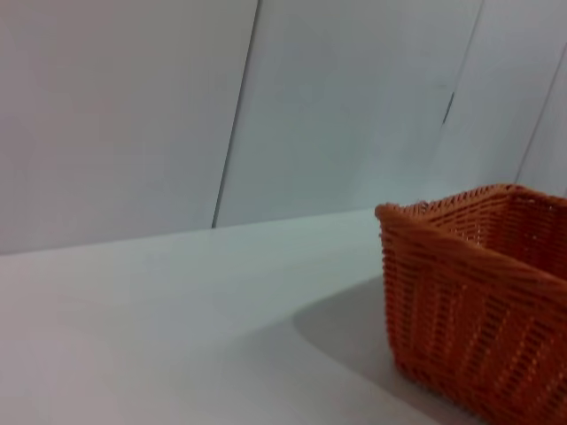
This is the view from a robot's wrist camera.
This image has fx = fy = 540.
Which one is more distant from the lens: pixel x=258, y=153 or pixel x=547, y=309?
Pixel x=258, y=153, I'd say.

How much is the distance from the orange basket at pixel x=478, y=302 to pixel x=258, y=153? A rough figure will do.
approx 0.26 m

I'm checking: the orange basket at pixel x=478, y=302 further than 0.4 m from the camera?
No.

Pixel x=547, y=309 and pixel x=564, y=132: distance? A rough figure will do.
0.85 m

Calculate the distance from pixel x=45, y=128 to pixel x=368, y=296. A rough figure will do.
Roughly 0.29 m.

Between pixel x=45, y=128 and pixel x=564, y=132, which is at greater depth?
That would be pixel x=564, y=132.

Along the viewing direction, how far away is pixel x=368, y=296? A rough figure will do.
Maybe 0.47 m.

